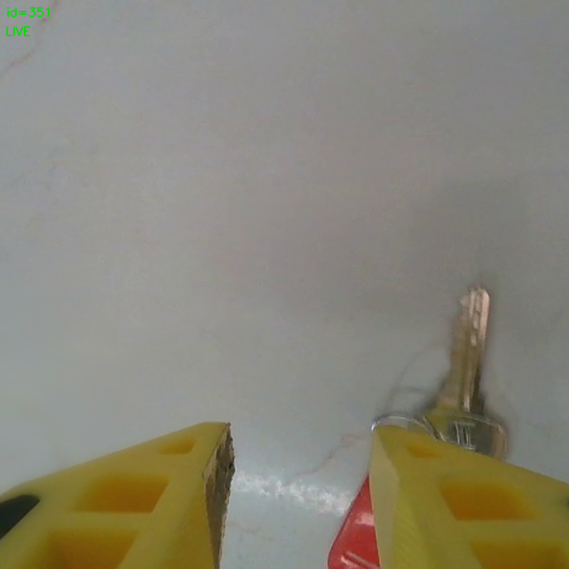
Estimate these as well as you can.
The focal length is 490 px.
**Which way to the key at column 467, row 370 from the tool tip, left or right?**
Should be right.

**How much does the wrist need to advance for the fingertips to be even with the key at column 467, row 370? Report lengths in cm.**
Still 3.3cm.

